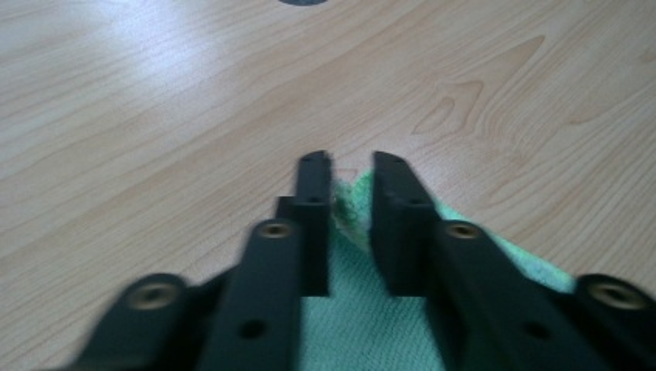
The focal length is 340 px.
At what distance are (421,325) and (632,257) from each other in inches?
4.04

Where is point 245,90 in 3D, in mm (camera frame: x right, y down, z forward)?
(-43, -50, 174)

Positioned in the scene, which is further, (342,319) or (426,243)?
(342,319)

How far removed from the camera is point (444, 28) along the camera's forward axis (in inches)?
8.46

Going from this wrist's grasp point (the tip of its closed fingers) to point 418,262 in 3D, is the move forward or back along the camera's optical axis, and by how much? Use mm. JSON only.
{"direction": "back", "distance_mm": 28}

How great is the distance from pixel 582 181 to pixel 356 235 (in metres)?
0.126

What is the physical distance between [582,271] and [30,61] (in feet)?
0.922

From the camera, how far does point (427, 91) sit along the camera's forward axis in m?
0.184

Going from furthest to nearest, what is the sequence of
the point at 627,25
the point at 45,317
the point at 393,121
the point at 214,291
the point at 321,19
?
the point at 627,25 > the point at 321,19 > the point at 393,121 > the point at 45,317 > the point at 214,291

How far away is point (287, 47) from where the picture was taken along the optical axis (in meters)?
0.193

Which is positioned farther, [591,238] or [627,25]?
[627,25]

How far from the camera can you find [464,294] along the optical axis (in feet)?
0.202

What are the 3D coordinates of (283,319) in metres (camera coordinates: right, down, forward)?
(-0.007, 0.022, 0.054)

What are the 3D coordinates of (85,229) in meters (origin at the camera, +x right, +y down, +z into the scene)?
(-0.095, 0.017, 0.131)

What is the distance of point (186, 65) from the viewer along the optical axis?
18.0 centimetres

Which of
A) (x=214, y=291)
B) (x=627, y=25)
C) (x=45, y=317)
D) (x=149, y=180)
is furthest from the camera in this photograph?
(x=627, y=25)

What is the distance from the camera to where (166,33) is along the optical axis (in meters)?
0.191

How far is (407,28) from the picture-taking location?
21.2 cm

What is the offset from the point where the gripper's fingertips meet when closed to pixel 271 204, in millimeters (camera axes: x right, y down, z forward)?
(-34, 6, 31)

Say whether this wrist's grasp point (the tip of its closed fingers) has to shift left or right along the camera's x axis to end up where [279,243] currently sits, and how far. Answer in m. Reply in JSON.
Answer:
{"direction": "left", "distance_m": 0.020}

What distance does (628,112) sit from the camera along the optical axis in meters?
0.191

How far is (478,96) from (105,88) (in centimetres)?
19.7

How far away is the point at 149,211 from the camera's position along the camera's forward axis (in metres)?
0.137

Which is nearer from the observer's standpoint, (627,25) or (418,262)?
(418,262)

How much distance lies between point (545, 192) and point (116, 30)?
0.243m

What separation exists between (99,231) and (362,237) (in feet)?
0.338

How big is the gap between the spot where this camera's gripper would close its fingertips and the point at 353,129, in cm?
6.3
